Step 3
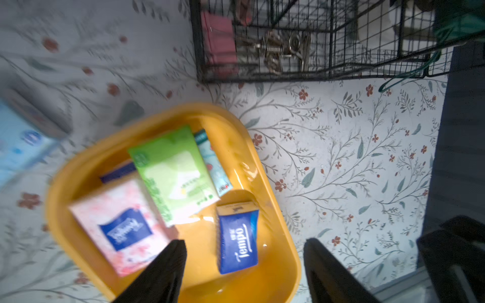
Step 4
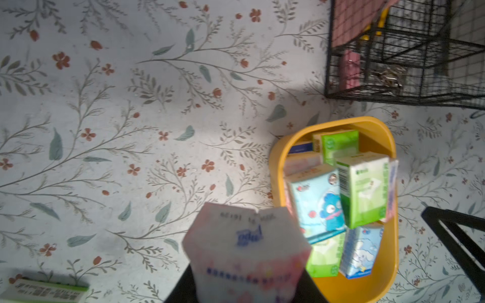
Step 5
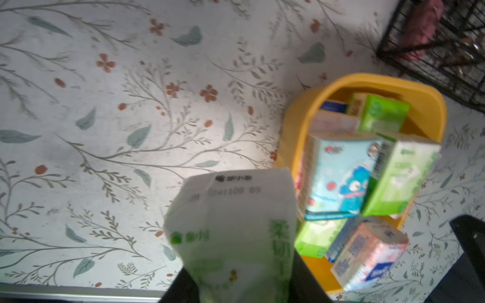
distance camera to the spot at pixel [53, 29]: 13.8 centimeters
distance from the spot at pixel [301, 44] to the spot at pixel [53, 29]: 22.2 centimeters
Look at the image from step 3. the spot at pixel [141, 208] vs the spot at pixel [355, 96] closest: The spot at pixel [141, 208]
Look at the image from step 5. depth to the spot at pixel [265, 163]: 21.7 centimeters
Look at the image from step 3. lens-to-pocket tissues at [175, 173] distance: 14.2 centimeters
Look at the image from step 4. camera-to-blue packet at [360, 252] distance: 22.5 centimeters
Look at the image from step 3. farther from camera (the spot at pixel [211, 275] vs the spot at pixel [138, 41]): The spot at pixel [211, 275]
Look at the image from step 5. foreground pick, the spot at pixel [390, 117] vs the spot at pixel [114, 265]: The spot at pixel [390, 117]
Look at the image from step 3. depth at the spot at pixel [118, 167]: 15.5 centimeters
